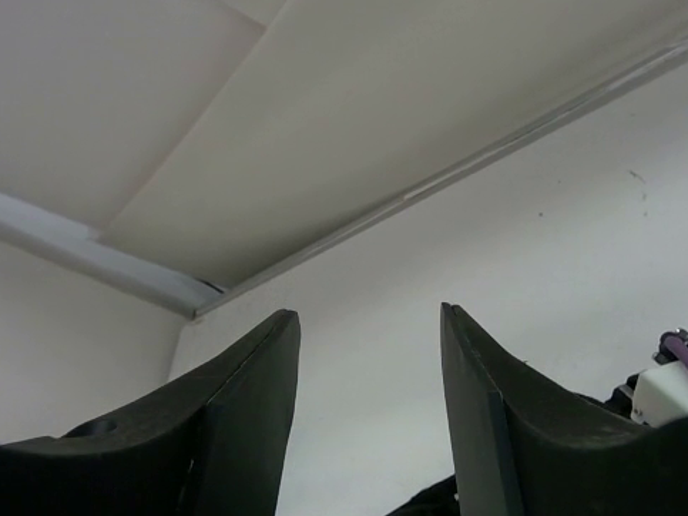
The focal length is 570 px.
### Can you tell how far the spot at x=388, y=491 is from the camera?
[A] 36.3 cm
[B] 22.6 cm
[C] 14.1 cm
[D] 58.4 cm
[D] 58.4 cm

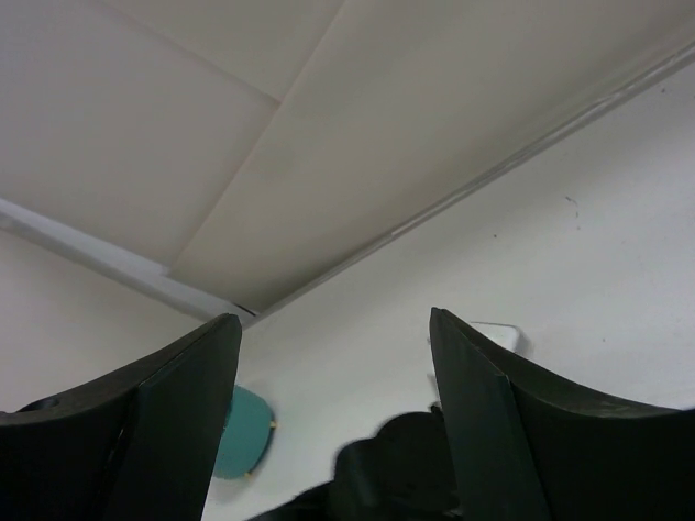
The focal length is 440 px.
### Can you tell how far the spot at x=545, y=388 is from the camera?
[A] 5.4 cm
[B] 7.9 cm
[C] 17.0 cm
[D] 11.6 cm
[B] 7.9 cm

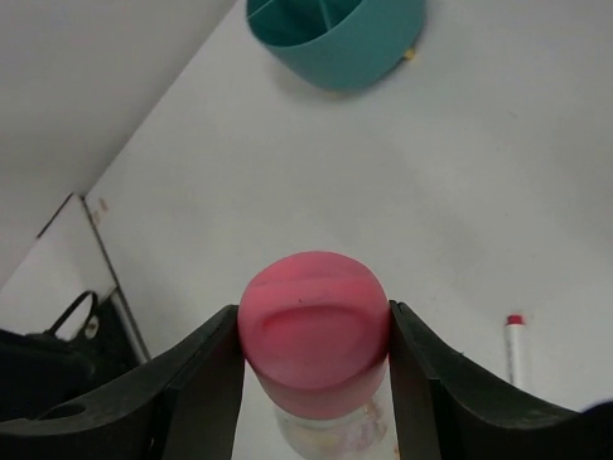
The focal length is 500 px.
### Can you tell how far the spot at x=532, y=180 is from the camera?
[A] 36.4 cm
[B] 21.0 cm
[A] 36.4 cm

